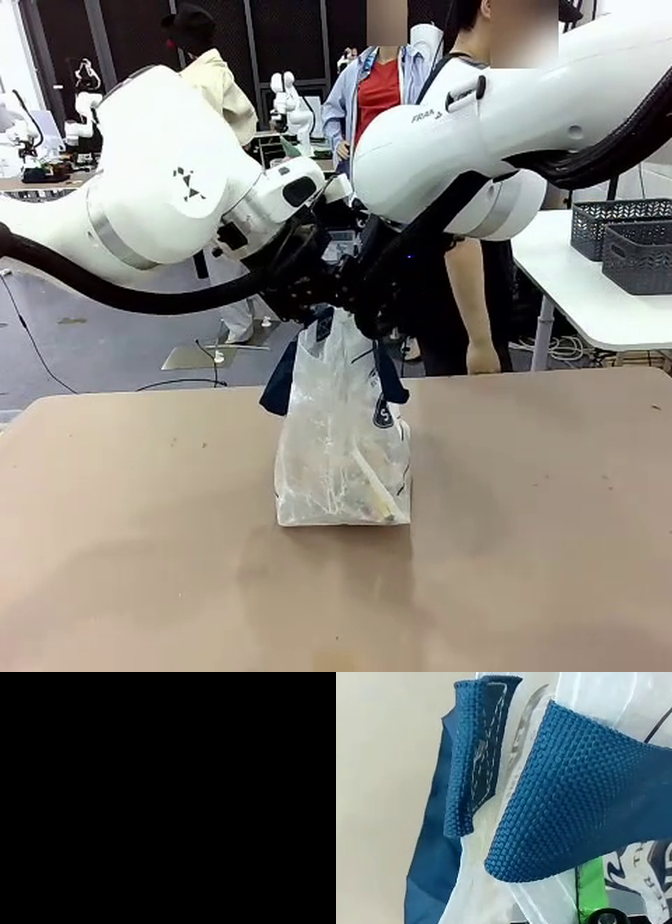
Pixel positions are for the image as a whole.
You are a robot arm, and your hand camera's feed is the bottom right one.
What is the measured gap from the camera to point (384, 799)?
0.542 metres

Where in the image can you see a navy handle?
(598,789)

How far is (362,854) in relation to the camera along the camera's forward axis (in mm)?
574

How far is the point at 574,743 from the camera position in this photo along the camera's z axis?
89 mm

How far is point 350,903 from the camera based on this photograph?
1.966 ft

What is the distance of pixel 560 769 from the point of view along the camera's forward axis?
0.294 ft

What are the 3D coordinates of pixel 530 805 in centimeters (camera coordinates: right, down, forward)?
(0.6, 0.2, 9.2)

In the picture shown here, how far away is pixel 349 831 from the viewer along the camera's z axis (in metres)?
0.588

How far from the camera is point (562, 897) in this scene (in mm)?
111

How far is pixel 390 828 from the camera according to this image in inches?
21.21
